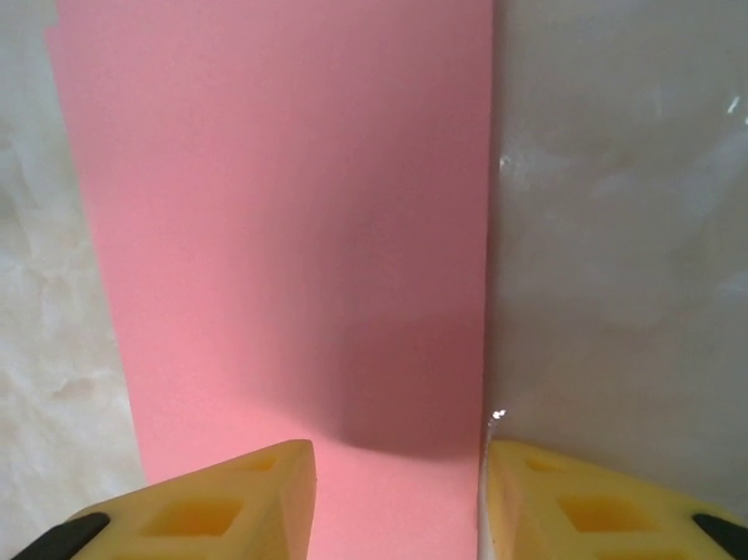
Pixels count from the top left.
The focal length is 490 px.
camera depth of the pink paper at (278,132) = 9cm
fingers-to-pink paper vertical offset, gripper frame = up 6cm
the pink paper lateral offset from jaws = left 2cm
